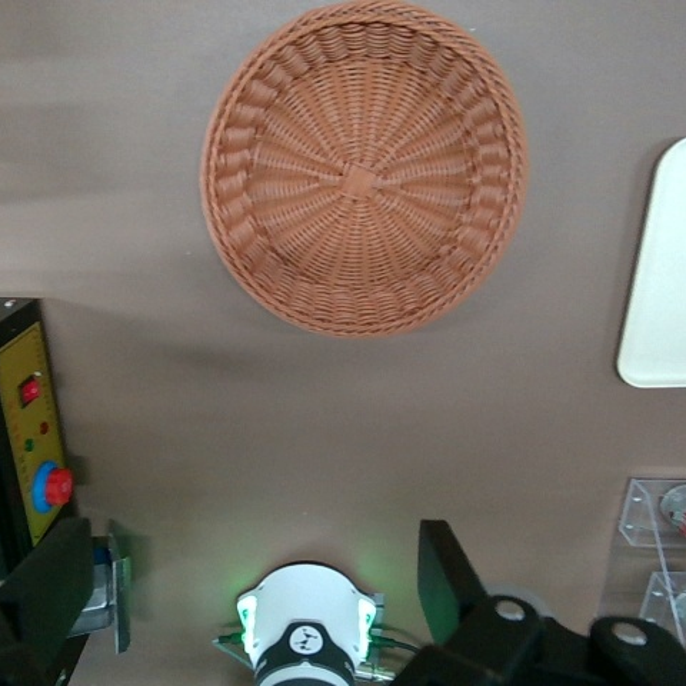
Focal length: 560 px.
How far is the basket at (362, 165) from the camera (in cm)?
50.2
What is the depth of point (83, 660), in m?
0.830
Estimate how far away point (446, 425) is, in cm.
65.9
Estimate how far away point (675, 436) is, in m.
0.655
